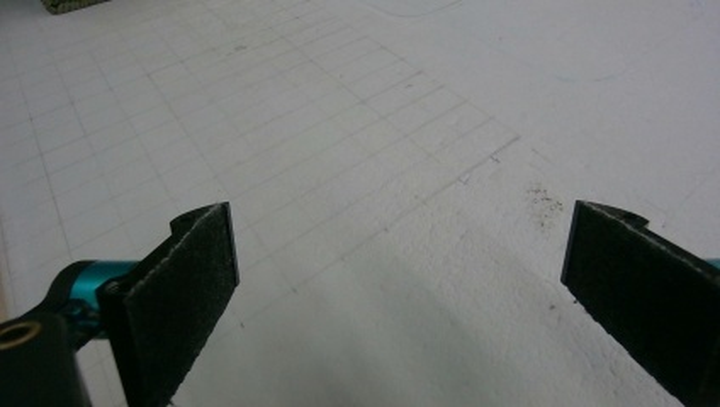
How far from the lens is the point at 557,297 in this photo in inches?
5.65

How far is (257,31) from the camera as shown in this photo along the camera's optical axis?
0.910ft

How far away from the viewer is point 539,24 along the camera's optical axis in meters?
0.271

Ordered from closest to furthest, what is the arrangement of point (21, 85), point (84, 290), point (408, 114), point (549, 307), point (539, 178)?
point (84, 290) → point (549, 307) → point (539, 178) → point (408, 114) → point (21, 85)

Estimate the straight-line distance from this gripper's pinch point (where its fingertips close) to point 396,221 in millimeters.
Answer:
56

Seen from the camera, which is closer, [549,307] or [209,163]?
[549,307]

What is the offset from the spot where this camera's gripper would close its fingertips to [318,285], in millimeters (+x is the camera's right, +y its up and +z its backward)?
(-26, -27, -38)

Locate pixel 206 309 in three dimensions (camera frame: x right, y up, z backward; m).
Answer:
(-0.034, -0.024, -0.083)

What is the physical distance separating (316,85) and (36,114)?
17.4 cm

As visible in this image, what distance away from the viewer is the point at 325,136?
0.670ft

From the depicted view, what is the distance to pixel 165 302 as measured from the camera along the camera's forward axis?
6.7 cm

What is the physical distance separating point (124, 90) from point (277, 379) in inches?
8.37

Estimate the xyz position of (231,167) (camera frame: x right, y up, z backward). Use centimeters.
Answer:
(-6.7, 1.9, -19.2)

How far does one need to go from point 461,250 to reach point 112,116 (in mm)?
216

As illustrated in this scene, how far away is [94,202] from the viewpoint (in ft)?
0.595

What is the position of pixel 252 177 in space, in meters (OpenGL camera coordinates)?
(-0.054, 0.013, -0.187)

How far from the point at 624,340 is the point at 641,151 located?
15.5 cm

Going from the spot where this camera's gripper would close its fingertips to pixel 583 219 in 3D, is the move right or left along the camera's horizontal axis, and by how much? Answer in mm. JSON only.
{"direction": "right", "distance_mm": 44}

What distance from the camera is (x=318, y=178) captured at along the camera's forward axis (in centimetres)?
18.5

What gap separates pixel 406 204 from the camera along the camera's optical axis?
0.570 feet

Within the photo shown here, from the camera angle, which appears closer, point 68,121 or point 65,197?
point 65,197

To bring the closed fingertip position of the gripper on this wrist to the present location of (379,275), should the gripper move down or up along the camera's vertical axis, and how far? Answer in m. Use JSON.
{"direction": "down", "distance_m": 0.023}

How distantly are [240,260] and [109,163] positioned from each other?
0.103 meters

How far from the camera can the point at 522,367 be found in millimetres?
128

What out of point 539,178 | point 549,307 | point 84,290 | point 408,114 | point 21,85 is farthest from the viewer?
point 21,85

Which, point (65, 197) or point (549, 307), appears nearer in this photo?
point (549, 307)

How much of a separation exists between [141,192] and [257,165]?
0.191ft
